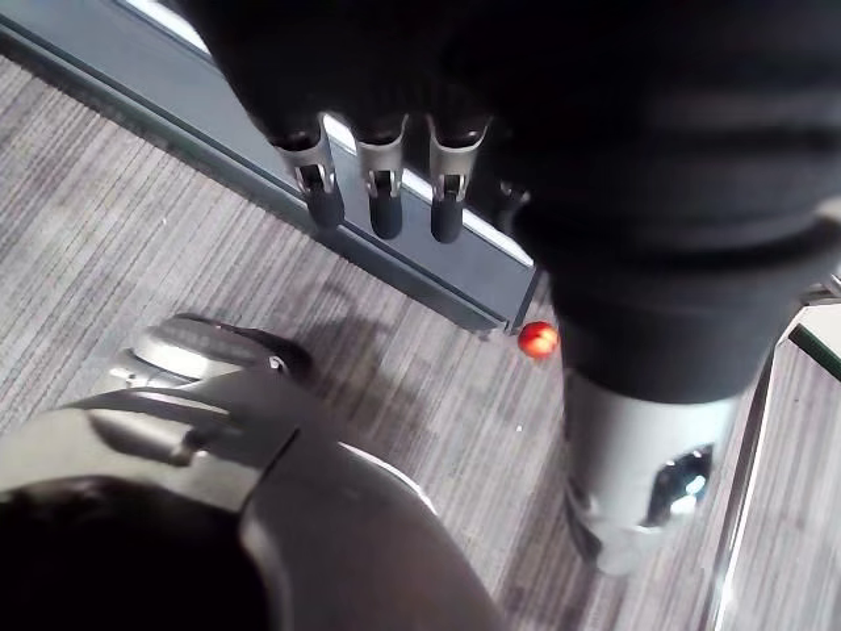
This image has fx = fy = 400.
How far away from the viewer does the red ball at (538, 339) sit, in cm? About 61.6 centimeters from the camera.
